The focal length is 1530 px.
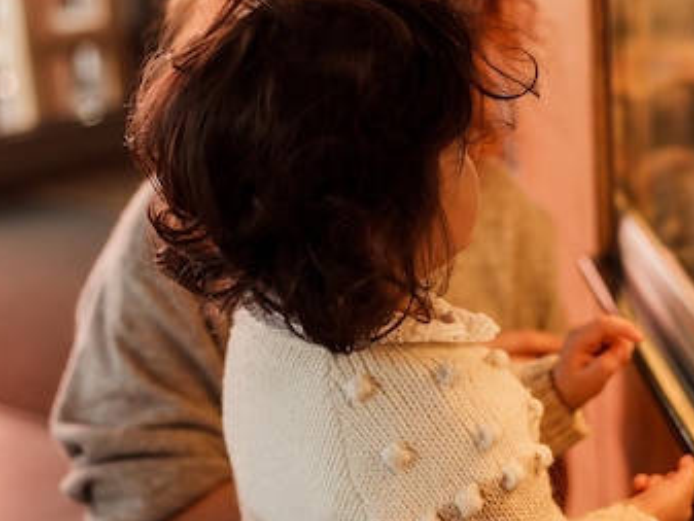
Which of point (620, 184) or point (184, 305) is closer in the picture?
point (184, 305)

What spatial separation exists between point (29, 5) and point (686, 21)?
141 inches

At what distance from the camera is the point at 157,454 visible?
1399mm

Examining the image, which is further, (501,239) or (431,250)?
(501,239)

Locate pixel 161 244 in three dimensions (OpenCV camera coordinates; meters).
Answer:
(-0.14, -0.01, 1.16)

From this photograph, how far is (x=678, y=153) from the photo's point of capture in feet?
6.68

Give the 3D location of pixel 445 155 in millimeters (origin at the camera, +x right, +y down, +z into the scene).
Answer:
(61, -65, 947)

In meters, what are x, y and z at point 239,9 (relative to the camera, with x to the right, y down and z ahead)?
(-0.07, -0.16, 0.97)

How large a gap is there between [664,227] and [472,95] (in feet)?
3.45

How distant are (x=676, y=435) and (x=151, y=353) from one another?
19.7 inches

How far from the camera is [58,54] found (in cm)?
538

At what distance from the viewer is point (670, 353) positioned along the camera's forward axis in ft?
5.40

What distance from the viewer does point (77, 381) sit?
145 centimetres

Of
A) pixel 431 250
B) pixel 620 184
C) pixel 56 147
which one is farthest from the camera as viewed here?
pixel 56 147

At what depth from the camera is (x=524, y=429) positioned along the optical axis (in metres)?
0.99

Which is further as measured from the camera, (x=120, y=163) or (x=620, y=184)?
(x=120, y=163)

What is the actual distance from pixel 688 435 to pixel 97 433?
546 mm

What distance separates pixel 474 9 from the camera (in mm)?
1019

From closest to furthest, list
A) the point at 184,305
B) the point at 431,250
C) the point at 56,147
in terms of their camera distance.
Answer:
the point at 431,250
the point at 184,305
the point at 56,147

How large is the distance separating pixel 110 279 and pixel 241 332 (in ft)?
1.07

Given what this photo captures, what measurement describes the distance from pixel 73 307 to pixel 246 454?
3.20m

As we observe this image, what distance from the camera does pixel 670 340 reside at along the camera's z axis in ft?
5.46

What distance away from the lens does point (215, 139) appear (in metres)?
0.92
